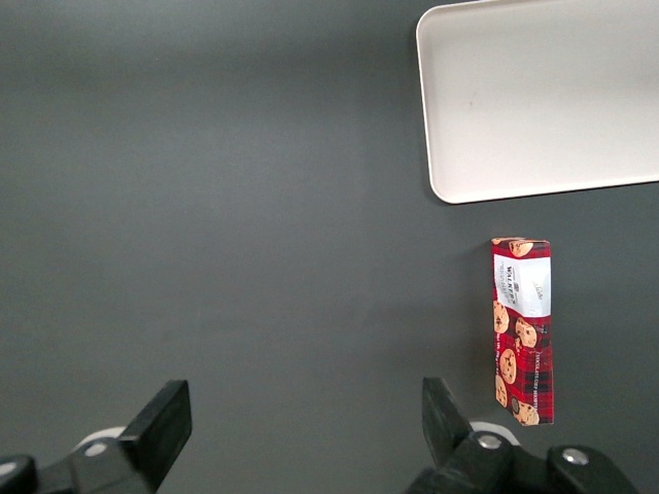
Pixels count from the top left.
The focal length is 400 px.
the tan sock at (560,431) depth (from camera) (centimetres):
no tan sock in this image
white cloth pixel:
not in frame
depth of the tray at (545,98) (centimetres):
54.9
